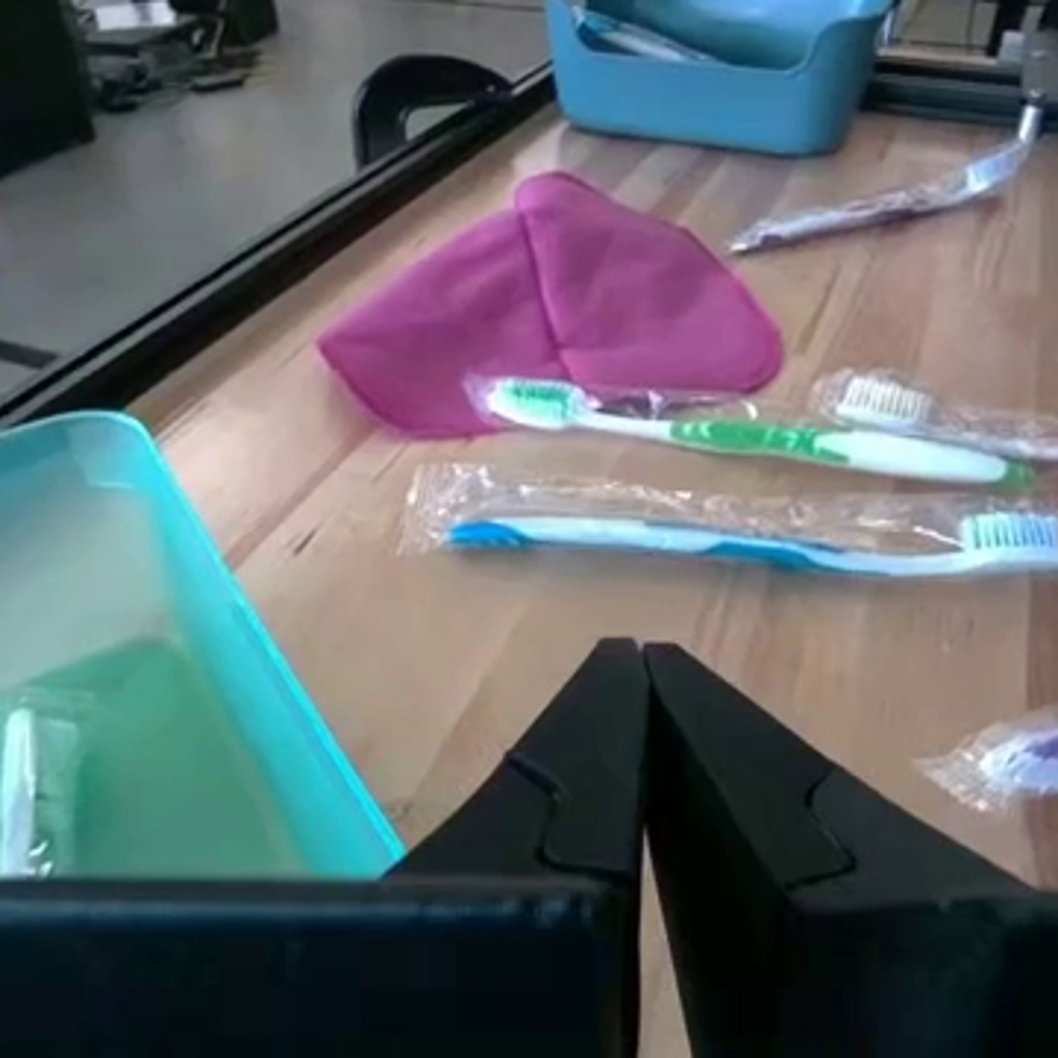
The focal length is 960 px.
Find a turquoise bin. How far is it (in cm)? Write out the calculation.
Location: (768, 101)
Opposite edges: (556, 77), (865, 77)
Size in the image = 865 − 556 = 309 px
Actual size ≈ 18.5 cm
Depth = focal length × actual size ÷ size in the image = 960 × 18.5 ÷ 309 = 57.5 cm
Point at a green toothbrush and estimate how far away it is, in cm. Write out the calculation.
Location: (533, 401)
Opposite edges: (476, 394), (1029, 471)
Size in the image = √((1029 − 476)² + (471 − 394)²) = 558 px
Actual size ≈ 19.3 cm
Depth = focal length × actual size ÷ size in the image = 960 × 19.3 ÷ 558 = 33.2 cm
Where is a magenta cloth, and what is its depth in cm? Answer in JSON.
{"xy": [571, 292], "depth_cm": 41.0}
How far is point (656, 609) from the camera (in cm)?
27.3
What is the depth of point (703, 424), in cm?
33.2
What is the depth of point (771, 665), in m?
0.257
